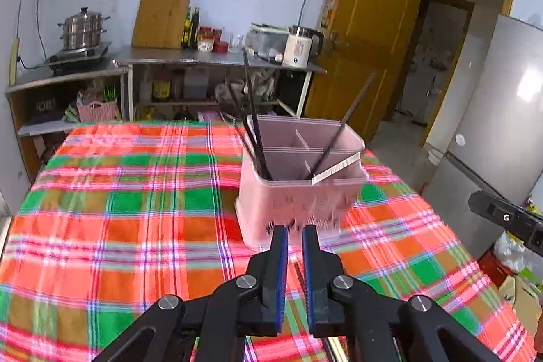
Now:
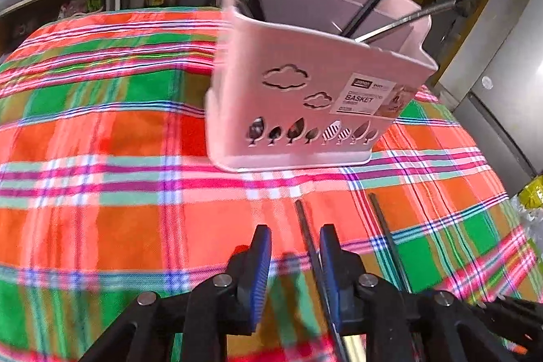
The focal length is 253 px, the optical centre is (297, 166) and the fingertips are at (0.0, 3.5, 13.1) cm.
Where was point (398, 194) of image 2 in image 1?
[358, 253]
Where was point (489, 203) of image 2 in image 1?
[436, 250]
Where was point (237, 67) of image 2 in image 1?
[258, 203]
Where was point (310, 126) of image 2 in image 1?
[298, 221]
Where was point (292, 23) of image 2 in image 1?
[283, 177]
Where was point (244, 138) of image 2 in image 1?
[264, 231]
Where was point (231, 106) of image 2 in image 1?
[256, 220]
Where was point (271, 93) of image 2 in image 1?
[276, 210]
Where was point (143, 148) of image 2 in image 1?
[205, 237]
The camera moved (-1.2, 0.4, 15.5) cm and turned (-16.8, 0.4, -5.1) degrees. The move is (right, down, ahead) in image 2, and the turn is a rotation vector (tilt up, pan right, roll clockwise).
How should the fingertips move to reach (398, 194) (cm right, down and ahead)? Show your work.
In image 1: (358, 253)
Lens distortion: small
Corrected for the turn = (358, 253) rotated by (16.8, -0.4, 5.1) degrees = (348, 180)
Parallax in x = 348 - 398 = -50 px
Pixels from centre = 348 - 297 = 51 px
Depth = (focal length * move right - pixels from centre * move ahead) / parallax = (253 * (-1.2) - 51 * 15.5) / (-50) = (-303.6 - 790.5) / (-50) = -1094.1 / (-50) = 21.9 cm
Right of the camera: about 9.3 cm
Down from the camera: about 2.5 cm
Offset = (right, down, depth) - fingertips = (9.3, 2.5, 21.9) - (0.0, 3.5, 13.1) = (9.3, -1.0, 8.8) cm
If I closed now, would that point be between the fingertips? no
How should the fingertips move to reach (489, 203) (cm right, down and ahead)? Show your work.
In image 1: (436, 250)
Lens distortion: too large to triangulate
Estimated depth: about 24.7 cm
Right of the camera: about 24.1 cm
Down from the camera: about 4.6 cm
Offset = (right, down, depth) - fingertips = (24.1, 4.6, 24.7) - (0.0, 3.5, 13.1) = (24.1, 1.1, 11.6) cm
If I closed now, would that point be between the fingertips? no
